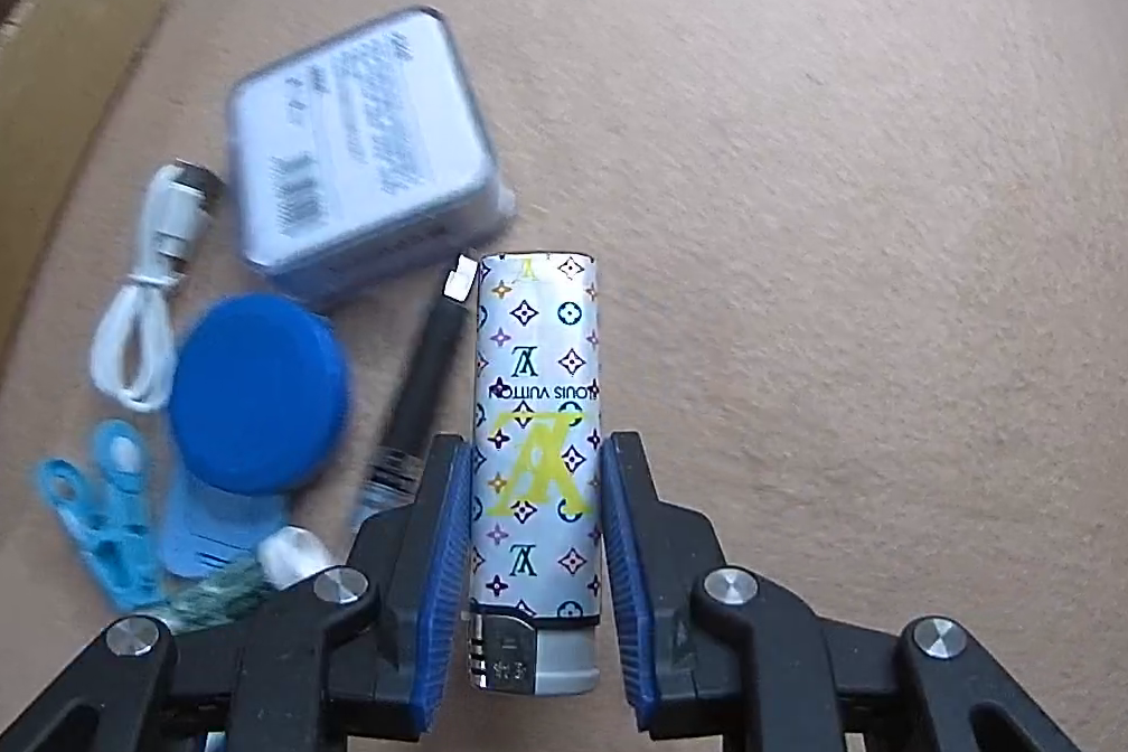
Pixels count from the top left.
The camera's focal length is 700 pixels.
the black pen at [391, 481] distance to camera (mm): 153
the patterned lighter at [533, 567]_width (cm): 2.0
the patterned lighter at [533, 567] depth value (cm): 10.4
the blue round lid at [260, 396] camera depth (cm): 15.3
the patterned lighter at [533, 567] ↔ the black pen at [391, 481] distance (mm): 59
